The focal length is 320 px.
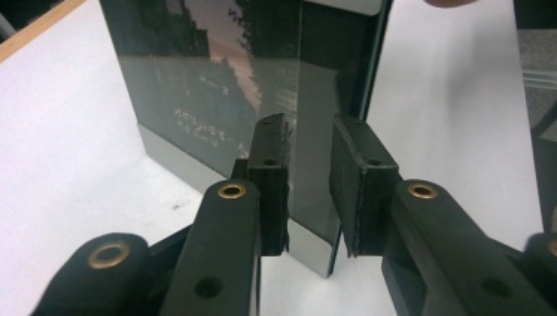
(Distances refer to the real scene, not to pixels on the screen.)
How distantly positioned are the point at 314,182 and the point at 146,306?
0.251 ft

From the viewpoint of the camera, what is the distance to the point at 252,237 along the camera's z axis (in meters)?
0.06

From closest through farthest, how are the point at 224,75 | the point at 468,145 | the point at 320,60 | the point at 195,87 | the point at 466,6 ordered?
the point at 320,60 → the point at 224,75 → the point at 195,87 → the point at 468,145 → the point at 466,6

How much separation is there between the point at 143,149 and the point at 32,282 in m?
0.10

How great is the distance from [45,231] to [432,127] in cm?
26.6

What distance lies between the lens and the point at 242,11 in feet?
0.33

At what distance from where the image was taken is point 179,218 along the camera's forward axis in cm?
20.4

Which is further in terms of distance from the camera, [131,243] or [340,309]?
[340,309]

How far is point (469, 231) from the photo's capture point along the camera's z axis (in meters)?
0.06

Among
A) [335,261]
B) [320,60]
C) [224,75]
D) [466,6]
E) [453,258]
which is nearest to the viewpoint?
[453,258]

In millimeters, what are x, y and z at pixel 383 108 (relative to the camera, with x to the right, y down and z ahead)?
(78, -37, 238)

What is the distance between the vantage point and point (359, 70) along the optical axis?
0.09 meters

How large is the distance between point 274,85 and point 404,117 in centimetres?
15.2

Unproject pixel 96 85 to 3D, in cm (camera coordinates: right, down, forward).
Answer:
(-17.3, -6.9, 31.1)

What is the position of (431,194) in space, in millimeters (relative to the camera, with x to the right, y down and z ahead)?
(35, 8, 73)

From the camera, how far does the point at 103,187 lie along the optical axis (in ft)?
0.75

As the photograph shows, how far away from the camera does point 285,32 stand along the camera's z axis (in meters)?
0.09

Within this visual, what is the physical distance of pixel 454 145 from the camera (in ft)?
0.68

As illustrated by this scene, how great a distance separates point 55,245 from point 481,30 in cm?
36.9

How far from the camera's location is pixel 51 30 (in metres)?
0.40

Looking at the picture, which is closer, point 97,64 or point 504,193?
point 504,193

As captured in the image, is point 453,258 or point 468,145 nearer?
point 453,258

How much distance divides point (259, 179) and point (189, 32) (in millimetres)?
76
